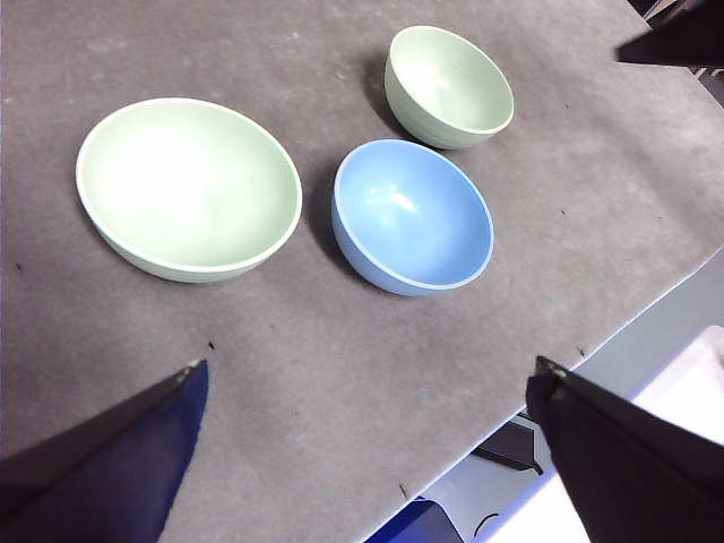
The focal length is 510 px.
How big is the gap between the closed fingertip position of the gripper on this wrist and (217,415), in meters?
0.22

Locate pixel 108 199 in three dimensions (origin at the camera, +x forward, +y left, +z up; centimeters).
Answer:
(33.3, 16.9, 4.7)

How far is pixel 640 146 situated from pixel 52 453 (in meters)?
0.76

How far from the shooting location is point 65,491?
0.08 meters

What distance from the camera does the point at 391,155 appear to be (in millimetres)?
427

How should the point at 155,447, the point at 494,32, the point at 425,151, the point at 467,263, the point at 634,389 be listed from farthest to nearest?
1. the point at 494,32
2. the point at 634,389
3. the point at 425,151
4. the point at 467,263
5. the point at 155,447

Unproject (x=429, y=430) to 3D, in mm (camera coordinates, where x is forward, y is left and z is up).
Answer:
(373, -42, -115)

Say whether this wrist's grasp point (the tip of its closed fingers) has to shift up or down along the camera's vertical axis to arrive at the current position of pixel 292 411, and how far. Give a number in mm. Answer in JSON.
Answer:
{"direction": "down", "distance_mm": 65}

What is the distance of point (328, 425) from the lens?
13.62 inches

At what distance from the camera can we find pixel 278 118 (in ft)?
1.51

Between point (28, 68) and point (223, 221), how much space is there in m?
0.19

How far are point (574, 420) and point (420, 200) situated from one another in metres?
0.35

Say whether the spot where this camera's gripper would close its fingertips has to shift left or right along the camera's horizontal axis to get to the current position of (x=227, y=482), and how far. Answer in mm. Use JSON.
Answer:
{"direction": "left", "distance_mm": 85}

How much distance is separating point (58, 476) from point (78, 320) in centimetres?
27.2

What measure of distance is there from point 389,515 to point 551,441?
0.24m

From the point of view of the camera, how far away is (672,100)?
2.640 ft

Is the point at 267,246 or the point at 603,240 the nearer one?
the point at 267,246

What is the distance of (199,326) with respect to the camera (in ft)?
1.13

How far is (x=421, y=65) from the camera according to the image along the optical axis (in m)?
0.55

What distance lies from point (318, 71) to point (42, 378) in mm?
366

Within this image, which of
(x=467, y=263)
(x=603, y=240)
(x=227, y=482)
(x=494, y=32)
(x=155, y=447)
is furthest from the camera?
(x=494, y=32)

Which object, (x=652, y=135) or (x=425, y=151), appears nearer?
(x=425, y=151)

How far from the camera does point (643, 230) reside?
1.971 feet

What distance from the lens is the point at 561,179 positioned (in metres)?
0.59

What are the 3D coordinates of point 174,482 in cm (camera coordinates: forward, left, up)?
(11.3, 4.3, -4.6)

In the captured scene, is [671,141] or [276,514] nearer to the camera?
[276,514]

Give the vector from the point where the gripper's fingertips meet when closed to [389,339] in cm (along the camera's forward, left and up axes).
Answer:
(26.4, -1.5, -2.6)
